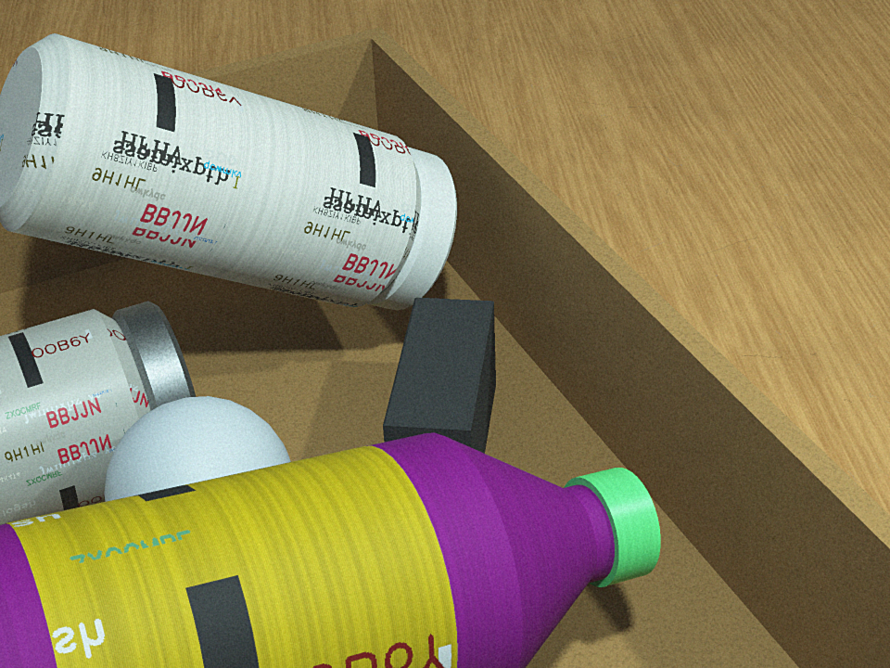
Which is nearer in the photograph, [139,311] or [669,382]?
[669,382]

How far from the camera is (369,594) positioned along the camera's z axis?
0.33 metres

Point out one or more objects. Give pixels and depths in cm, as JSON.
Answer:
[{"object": "jar", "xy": [217, 180], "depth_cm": 46.3}]

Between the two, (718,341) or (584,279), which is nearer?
(584,279)

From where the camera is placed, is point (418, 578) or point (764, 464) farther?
point (764, 464)

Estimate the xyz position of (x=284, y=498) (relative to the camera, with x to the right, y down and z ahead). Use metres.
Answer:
(-0.037, 0.038, 0.340)

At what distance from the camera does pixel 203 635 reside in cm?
31.5

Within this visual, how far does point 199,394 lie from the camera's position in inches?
21.48

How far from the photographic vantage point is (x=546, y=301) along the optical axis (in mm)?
525

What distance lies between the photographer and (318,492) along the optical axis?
1.126ft

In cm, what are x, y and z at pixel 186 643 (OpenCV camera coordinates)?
(-5.5, 6.6, 31.4)

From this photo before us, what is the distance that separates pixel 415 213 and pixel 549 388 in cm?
8.6

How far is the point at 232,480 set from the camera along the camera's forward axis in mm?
349

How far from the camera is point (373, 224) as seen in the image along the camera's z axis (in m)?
0.49

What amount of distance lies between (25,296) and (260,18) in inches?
10.65

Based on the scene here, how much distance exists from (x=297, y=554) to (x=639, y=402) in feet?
0.59

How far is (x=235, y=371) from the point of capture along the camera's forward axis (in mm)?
556

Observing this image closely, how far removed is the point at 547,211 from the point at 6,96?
0.18m
